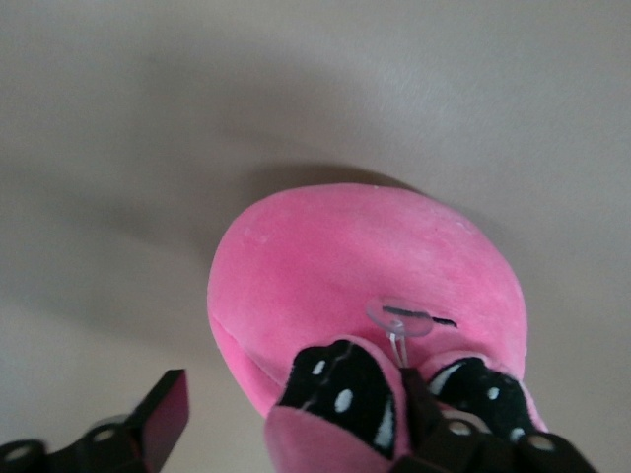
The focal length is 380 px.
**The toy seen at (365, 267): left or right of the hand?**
Right.

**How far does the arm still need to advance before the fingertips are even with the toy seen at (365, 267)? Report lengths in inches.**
Approximately 1.2 in.

